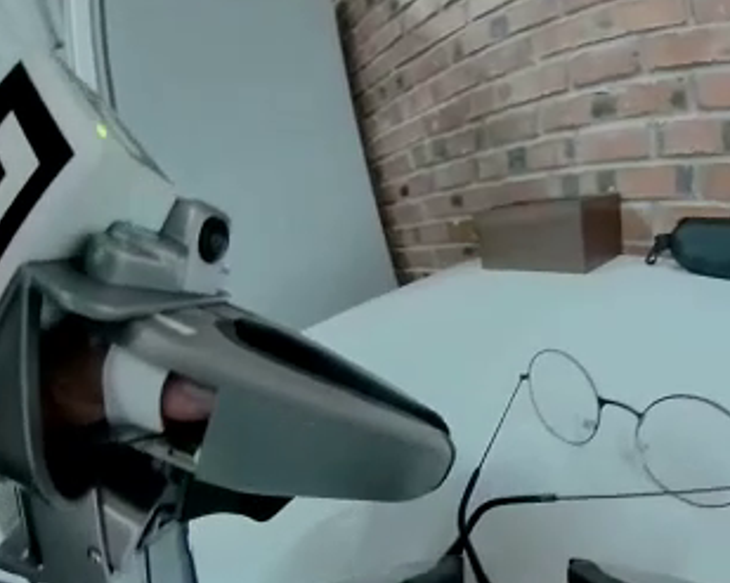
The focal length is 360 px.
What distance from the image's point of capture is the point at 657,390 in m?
0.165

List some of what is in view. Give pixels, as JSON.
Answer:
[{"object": "glasses", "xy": [643, 428]}]

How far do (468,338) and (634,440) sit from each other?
0.689ft

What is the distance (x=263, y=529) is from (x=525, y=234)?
46.5cm

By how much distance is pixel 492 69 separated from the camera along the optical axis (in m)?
0.587

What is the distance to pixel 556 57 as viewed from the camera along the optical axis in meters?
0.476

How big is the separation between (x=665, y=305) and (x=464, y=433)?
24.5 centimetres

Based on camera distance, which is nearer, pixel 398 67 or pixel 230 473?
pixel 230 473

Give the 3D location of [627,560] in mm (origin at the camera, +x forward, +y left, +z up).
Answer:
(86, -95, -104)

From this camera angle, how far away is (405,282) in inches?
42.02

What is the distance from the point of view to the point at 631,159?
0.416 metres

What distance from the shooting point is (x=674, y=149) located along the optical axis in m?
0.358

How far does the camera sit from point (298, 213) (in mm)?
837

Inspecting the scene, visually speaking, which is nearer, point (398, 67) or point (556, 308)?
point (556, 308)

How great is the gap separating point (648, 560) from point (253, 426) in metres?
0.149

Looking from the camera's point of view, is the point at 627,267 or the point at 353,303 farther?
the point at 353,303

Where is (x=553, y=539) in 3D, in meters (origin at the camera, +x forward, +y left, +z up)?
(0.113, -0.074, -0.106)

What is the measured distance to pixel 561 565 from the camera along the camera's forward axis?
0.100 metres
